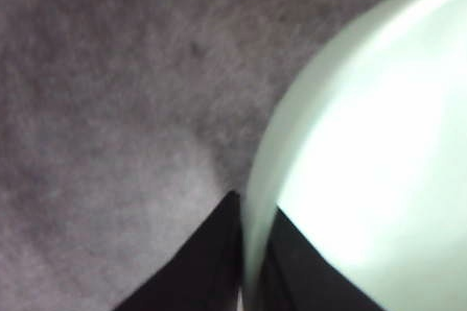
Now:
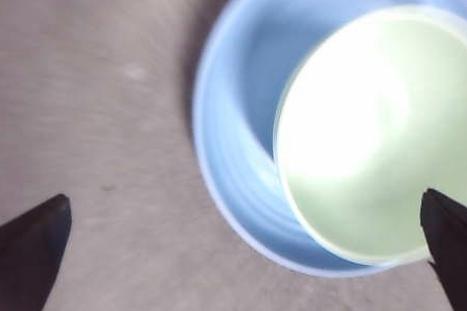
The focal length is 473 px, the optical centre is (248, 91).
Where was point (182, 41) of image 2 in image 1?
out of view
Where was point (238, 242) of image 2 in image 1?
out of view
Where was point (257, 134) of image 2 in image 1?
out of view
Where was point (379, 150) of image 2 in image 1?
out of view
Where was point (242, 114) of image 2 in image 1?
out of view
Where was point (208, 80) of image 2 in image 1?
out of view
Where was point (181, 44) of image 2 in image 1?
out of view
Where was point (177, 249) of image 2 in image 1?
out of view
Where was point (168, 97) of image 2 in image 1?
out of view
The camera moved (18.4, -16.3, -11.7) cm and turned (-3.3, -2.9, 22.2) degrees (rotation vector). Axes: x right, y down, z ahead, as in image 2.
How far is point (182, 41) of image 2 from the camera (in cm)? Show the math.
Match in image 1: out of view, so can't triangulate
Depth by eye ~ 27.1 cm
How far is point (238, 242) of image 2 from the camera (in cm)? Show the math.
Match in image 1: out of view, so can't triangulate
Depth by eye ~ 29.7 cm
